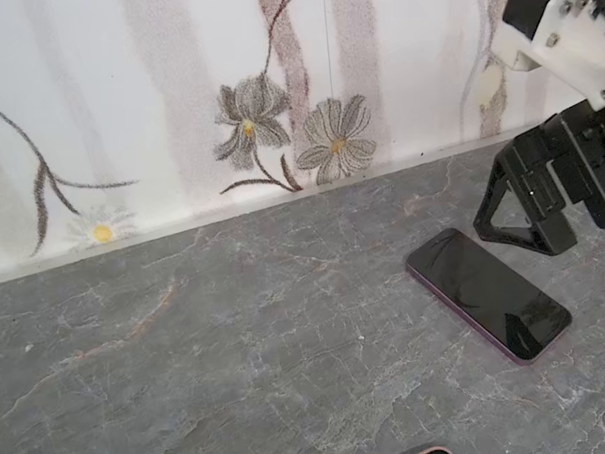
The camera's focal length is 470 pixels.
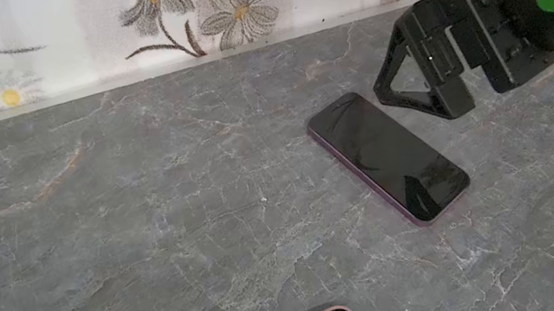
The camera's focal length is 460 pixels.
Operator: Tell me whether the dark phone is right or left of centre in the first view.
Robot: Right.
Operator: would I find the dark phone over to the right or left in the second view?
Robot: Right.
